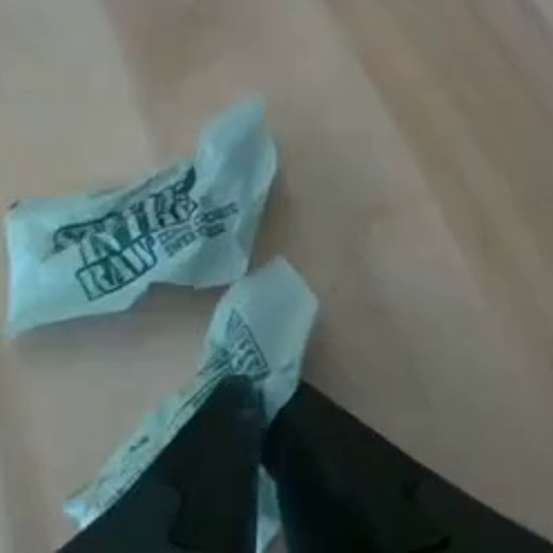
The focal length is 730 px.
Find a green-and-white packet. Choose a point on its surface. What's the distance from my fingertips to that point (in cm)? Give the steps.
Where the fingertips would meet: pixel (267, 409), depth ~ 11.0 cm
Green-and-white packet: pixel (112, 241), depth ~ 12.6 cm
Ahead = object depth - fingertip depth = 12.6 - 11.0 = 1.6 cm
Right of the fingertips ~ -2.5 cm
Down from the fingertips ~ -2.6 cm
Distance = sqrt(ahead**2 + right**2 + down**2) = sqrt(1.6**2 + (-2.5)**2 + (-2.6)**2) = 3.9 cm
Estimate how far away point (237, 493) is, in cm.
6.9
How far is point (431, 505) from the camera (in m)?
0.067
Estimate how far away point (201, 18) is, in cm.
15.0
